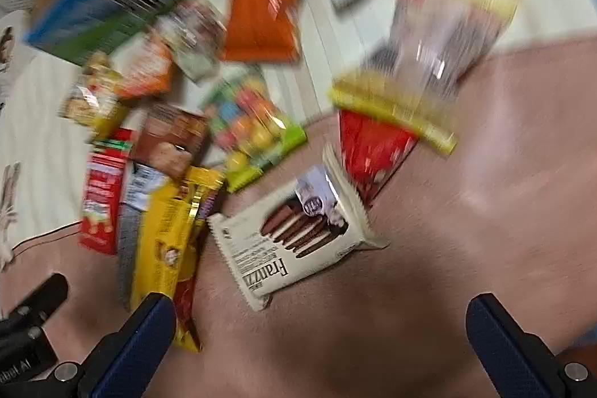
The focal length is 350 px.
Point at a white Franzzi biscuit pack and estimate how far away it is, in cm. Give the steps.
Location: (289, 236)
Edge pixels: (271, 191), (315, 274)
Size in the image = √((315 − 271)² + (274 − 191)²) = 94 px
Real size ≈ 6.8 cm
Distance from the camera = focal length × real size ÷ size in the image = 350 × 6.8 ÷ 94 = 25.3 cm
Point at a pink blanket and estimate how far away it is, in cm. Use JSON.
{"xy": [521, 162], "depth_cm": 21.4}
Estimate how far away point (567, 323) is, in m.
0.21
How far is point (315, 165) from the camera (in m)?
0.26
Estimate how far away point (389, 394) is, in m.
0.25
